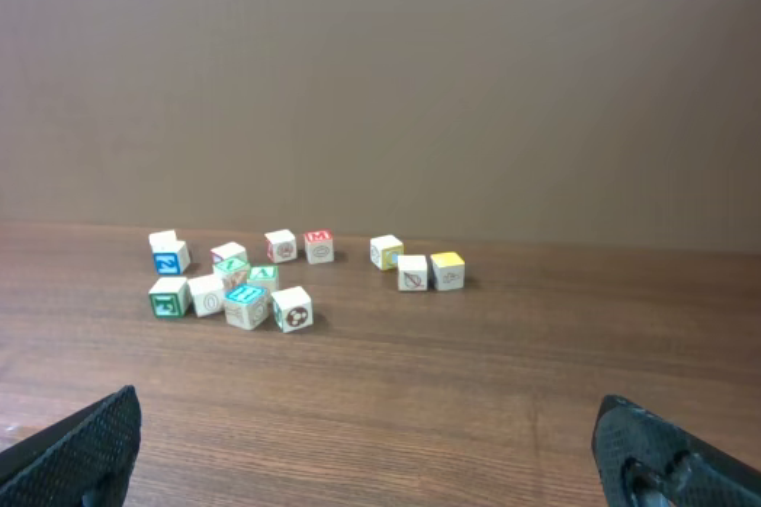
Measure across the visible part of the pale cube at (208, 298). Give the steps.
True span: about 3.8 cm
Endpoints: (203, 276), (212, 312)
Span in the image = sqrt((212 - 203)^2 + (312 - 276)^2) = 37 px
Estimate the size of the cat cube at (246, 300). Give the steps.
True span: about 4.2 cm
Endpoints: (246, 285), (246, 329)
Span in the image = 329 - 285 = 44 px
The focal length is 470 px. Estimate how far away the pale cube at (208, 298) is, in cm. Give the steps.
Distance = focal length * true span / span in the image = 470 * 3.8 / 37 = 48.3 cm
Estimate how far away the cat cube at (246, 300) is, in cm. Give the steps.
Distance = focal length * true span / span in the image = 470 * 4.2 / 44 = 44.9 cm
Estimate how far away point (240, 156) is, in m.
0.63
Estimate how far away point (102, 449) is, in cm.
8.2
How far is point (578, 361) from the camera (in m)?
0.40
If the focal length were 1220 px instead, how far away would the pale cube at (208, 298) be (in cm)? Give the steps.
Distance = focal length * true span / span in the image = 1220 * 3.8 / 37 = 125.3 cm
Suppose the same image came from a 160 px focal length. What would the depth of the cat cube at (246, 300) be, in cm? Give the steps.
Distance = focal length * true span / span in the image = 160 * 4.2 / 44 = 15.3 cm
